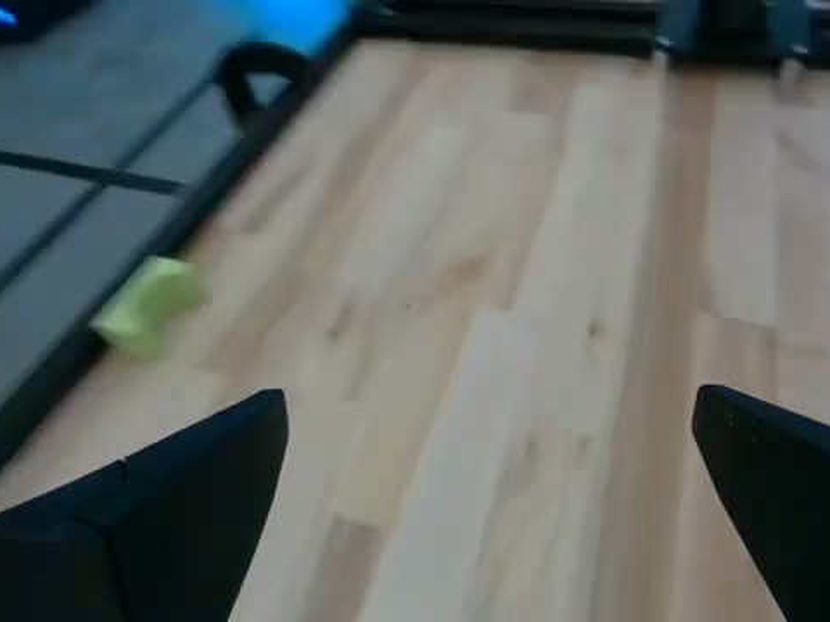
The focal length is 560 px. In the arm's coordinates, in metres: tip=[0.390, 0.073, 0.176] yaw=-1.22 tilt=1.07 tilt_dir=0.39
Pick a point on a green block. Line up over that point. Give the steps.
Green block: pixel (149, 306)
Going straight down, the gripper lands: below the picture
Offset right in the picture ≈ -0.214 m
Offset up in the picture ≈ 0.187 m
Picture right, in the arm's axes = (cos(yaw), sin(yaw)) = (cos(-1.22), sin(-1.22)) = (0.344, -0.939)
Picture up, in the arm's axes = (-sin(yaw), cos(yaw)) = (0.939, 0.344)
Move = offset right * picture right + offset up * picture up = -0.214 * (0.344, -0.939) + 0.187 * (0.939, 0.344) = (0.102, 0.265) m
Goal = tip + move = (0.390, 0.073) + (0.102, 0.265) = (0.492, 0.338) m
Length of the move = sqrt(0.102^2 + 0.265^2) = 0.284 m
Lined up already (within 0.02 m)? 0.284 >= 0.02, so no
